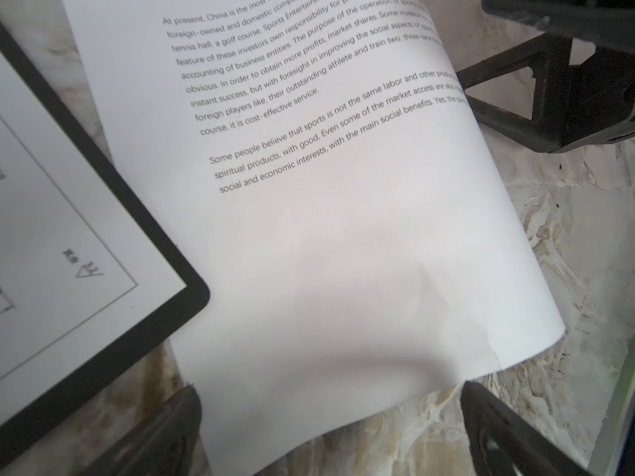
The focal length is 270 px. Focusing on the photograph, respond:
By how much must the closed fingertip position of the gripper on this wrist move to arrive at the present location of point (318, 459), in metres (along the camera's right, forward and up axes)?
(-0.003, 0.012, -0.028)

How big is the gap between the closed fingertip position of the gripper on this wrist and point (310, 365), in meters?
0.02

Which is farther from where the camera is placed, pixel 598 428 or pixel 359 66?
pixel 598 428

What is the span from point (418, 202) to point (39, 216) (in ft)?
0.46

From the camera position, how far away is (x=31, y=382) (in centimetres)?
8.3

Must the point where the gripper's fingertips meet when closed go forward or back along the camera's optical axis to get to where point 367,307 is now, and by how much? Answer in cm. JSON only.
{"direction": "forward", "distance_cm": 2.1}

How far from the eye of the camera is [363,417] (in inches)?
4.36

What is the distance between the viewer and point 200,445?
93mm

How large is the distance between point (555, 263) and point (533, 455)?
6.82 inches

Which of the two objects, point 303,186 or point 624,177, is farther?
point 624,177

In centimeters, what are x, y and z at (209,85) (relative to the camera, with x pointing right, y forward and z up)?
(-4.8, 12.5, 6.4)

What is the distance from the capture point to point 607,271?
20.0cm

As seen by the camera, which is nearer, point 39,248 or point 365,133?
point 39,248

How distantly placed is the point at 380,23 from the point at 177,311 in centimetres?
15.3

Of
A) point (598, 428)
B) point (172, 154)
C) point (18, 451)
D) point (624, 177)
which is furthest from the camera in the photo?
point (624, 177)

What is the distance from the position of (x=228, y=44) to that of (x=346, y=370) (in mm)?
151

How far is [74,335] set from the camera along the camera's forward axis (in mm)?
88

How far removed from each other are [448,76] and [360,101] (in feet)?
0.15

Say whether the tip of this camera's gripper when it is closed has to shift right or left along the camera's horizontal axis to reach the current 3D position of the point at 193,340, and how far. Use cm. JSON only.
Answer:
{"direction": "left", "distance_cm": 5.0}

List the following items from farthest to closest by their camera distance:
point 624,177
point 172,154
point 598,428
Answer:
point 624,177, point 598,428, point 172,154

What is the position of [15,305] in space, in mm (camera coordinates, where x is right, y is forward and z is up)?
(-93, 86, -20)

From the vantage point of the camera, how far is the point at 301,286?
0.374 ft

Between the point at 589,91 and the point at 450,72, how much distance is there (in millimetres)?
84

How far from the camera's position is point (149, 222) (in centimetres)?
10.3

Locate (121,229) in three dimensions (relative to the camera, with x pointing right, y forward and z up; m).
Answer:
(-0.070, 0.100, 0.003)

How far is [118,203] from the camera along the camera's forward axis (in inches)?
4.00

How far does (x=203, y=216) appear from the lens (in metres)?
0.11
